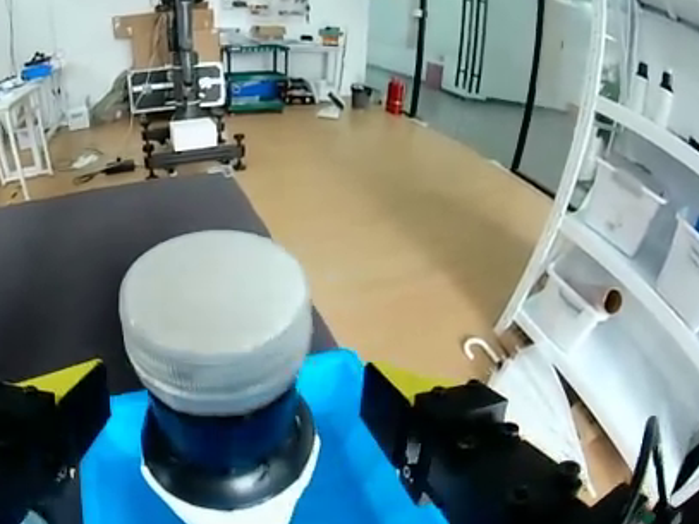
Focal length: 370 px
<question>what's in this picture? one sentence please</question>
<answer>a robot gripper's view of a container with a whitish ridged lid in front of it, with a workshop-like room in the background.</answer>
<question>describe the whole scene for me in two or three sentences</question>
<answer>a round-lidded container sits up close between two black and yellow gripper fingers, with something bright blue beneath it and a dark tabletop behind. beyond that is a room with a light brown floor, tables and equipment along the back, and glass panels. white shelves with bins and bottles stand on the right, with a white umbrella leaning near them.</answer>
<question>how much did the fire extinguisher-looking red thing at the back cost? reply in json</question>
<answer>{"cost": null, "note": "can't tell the price from a photo"}</answer>
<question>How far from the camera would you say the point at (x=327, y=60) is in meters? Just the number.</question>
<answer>4.17</answer>
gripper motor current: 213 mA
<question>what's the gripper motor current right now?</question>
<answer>213 mA</answer>
